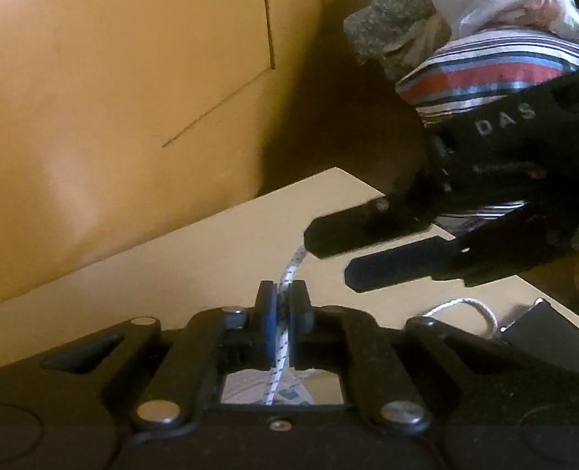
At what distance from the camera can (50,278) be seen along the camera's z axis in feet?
1.586

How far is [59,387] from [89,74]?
50.7 cm

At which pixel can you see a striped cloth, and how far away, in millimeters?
(489, 64), 531 millimeters

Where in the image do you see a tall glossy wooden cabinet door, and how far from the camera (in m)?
(85, 31), 0.432 m

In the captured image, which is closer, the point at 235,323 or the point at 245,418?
the point at 245,418

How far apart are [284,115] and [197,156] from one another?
1.245 ft

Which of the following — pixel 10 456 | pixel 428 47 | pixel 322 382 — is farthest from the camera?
pixel 428 47

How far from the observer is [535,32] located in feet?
1.659

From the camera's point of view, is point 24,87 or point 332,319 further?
point 24,87

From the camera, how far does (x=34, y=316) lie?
402 mm

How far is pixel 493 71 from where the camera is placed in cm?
52.8

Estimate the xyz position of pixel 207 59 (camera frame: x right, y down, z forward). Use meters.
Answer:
(-0.145, -0.307, 0.683)

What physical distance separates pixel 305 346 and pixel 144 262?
1.346 ft

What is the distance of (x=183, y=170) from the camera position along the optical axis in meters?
0.693

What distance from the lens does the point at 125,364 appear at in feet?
0.248

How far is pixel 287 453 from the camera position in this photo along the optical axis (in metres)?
0.055

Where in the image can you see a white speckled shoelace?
(292,266)

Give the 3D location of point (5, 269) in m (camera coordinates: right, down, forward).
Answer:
(-0.343, 0.049, 0.422)

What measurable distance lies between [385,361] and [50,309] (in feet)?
1.457

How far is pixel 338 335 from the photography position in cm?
9.8
